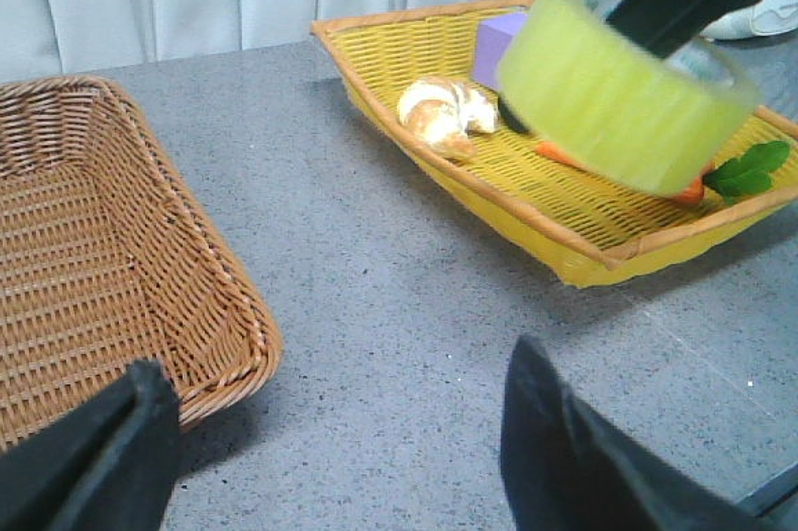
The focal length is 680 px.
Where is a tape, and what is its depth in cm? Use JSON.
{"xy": [646, 119], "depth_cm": 28.2}
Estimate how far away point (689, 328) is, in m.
0.457
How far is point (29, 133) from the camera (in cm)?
51.0
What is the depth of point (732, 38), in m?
0.855
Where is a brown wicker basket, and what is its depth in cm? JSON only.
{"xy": [71, 259], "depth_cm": 44.5}
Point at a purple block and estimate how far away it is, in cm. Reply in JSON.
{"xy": [495, 33], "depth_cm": 65.3}
